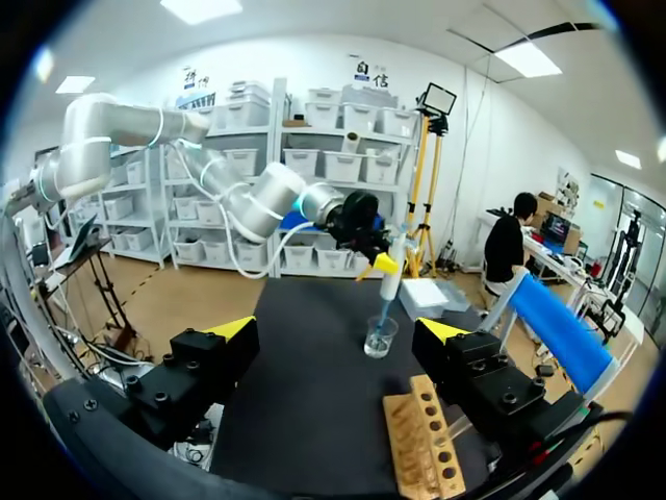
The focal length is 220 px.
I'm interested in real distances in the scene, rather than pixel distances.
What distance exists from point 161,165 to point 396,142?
2.173 meters

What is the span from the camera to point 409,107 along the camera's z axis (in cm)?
194.1

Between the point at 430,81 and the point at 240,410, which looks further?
the point at 430,81

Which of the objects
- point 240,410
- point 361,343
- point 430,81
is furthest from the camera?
point 430,81

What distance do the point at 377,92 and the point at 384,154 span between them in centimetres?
96.9

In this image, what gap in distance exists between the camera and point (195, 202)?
5.401ft

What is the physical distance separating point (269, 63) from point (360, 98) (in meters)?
1.079

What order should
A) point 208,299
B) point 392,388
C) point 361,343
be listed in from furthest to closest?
1. point 208,299
2. point 361,343
3. point 392,388

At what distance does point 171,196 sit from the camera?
1940 mm

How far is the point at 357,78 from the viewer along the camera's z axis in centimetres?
180.4

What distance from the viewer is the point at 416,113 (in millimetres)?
1501

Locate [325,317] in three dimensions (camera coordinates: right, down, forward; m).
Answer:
(-0.033, 0.199, 0.571)

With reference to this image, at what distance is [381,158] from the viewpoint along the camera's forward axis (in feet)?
5.288

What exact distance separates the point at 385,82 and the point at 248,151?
1.573 metres

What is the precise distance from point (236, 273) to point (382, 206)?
5.589 feet

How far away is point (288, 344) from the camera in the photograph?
1.535 ft

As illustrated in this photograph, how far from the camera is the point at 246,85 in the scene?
133.6 cm

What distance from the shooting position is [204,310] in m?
1.498

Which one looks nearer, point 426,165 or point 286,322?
point 286,322

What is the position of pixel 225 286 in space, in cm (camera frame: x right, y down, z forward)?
(-104.4, 40.6, 182.9)

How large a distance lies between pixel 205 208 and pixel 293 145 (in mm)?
1031

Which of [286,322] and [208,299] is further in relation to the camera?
[208,299]

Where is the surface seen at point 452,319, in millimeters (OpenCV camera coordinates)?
(347, 230, 573)
